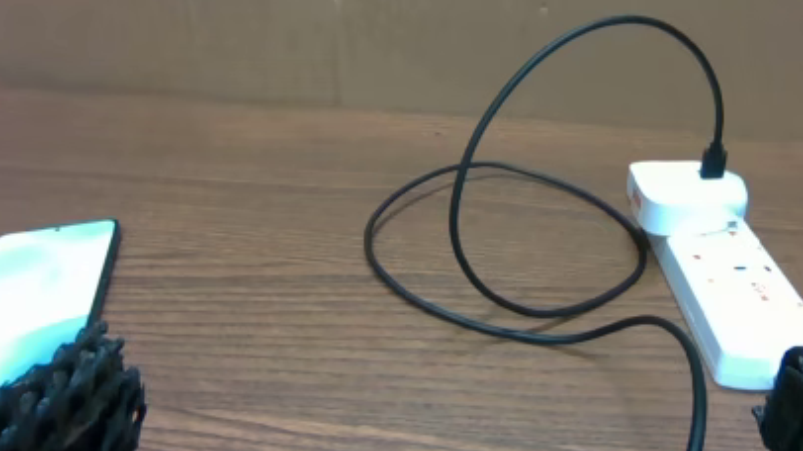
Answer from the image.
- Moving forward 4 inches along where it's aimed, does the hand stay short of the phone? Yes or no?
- Yes.
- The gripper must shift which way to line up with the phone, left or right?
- Left.
